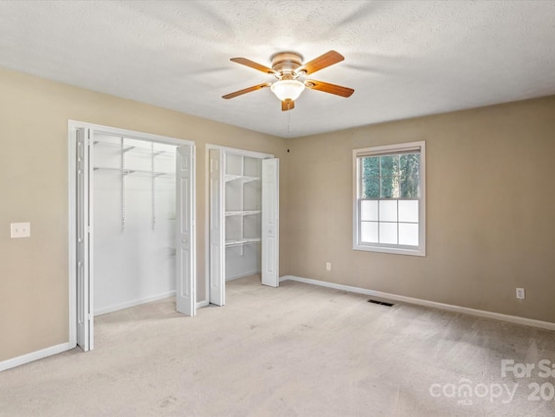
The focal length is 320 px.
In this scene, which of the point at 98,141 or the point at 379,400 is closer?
the point at 379,400

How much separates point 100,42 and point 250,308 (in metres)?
3.23

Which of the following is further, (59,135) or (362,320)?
(362,320)

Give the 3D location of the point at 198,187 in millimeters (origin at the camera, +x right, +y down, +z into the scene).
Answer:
(-1033, -282, 4305)

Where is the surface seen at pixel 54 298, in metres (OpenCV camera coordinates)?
(-2.07, 0.83, 3.09)

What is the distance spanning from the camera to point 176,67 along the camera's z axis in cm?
280

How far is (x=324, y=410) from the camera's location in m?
2.14

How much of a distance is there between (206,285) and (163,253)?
3.04ft

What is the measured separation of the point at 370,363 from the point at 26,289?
120 inches

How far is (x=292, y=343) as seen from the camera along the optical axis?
10.4 ft

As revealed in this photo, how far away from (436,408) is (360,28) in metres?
2.56

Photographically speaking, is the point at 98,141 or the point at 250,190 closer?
the point at 98,141

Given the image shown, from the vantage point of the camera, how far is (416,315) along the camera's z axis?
3.85 meters

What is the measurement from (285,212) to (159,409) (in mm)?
3930

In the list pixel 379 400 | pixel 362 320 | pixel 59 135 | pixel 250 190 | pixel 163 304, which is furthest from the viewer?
pixel 250 190

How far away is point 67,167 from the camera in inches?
125

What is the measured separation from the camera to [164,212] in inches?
192

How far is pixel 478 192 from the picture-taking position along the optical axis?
12.5 feet

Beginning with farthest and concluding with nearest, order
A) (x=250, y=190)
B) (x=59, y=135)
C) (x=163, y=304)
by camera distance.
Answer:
(x=250, y=190) → (x=163, y=304) → (x=59, y=135)

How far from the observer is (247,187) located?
6034mm

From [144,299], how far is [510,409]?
4187mm

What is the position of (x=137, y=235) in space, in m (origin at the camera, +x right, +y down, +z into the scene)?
(-1.92, 0.37, 4.53)

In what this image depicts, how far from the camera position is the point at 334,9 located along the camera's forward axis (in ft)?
6.27
